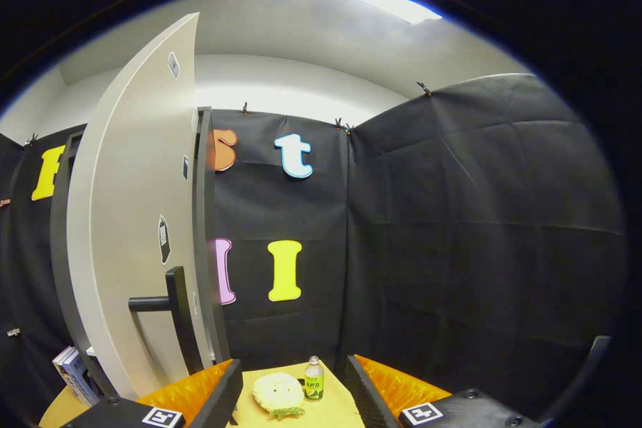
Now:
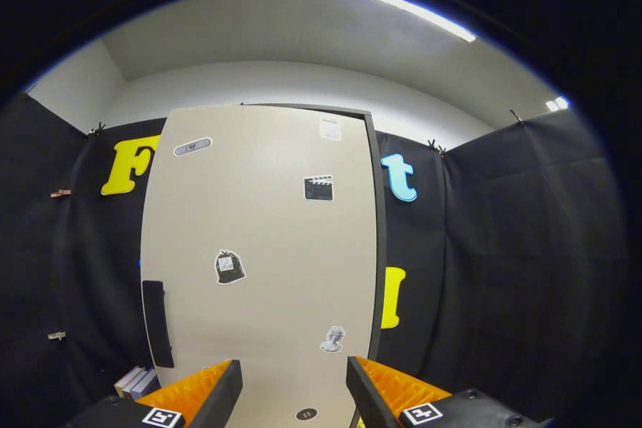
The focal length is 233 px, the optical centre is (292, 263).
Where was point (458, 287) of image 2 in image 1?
[361, 258]
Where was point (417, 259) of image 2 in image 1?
[316, 232]
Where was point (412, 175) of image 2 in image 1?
[309, 152]
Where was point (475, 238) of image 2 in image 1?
[375, 209]
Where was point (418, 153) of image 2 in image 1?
[321, 131]
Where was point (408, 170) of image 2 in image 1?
[305, 148]
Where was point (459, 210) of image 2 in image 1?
[360, 183]
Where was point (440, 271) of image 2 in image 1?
[341, 243]
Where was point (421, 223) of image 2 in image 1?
[320, 197]
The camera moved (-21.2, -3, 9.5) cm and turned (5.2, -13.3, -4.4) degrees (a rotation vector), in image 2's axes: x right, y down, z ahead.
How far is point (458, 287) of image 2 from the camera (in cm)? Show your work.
Match in image 1: (361, 258)
Lens distortion: too large to triangulate
Estimated depth ≈ 92.8 cm
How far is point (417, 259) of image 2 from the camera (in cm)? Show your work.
Match in image 1: (316, 232)
Lens distortion: too large to triangulate
Estimated depth ≈ 96.7 cm
